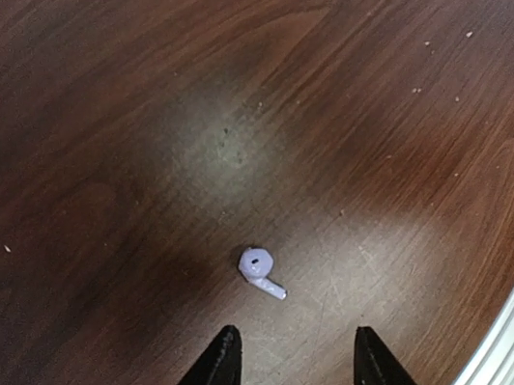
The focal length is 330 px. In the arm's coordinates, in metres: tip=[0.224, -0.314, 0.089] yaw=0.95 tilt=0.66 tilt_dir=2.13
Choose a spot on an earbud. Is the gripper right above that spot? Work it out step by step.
Earbud: at (256, 264)
Where the gripper would land: (256, 295)
Error right in the picture ≈ -0.002 m
Error up in the picture ≈ 0.018 m
Picture right, in the arm's axes = (cos(yaw), sin(yaw)) = (cos(0.95), sin(0.95)) = (0.582, 0.813)
Picture up, in the arm's axes = (-sin(yaw), cos(yaw)) = (-0.813, 0.582)
Move = error right × picture right + error up × picture up = -0.002 × (0.582, 0.813) + 0.018 × (-0.813, 0.582) = (-0.016, 0.009) m
New position = tip + move = (0.224, -0.314) + (-0.016, 0.009) = (0.208, -0.305) m
Length of the move = √((-0.016)² + 0.009²) = 0.018 m
Lined up (within 0.02 m)? 0.018 < 0.02, so yes
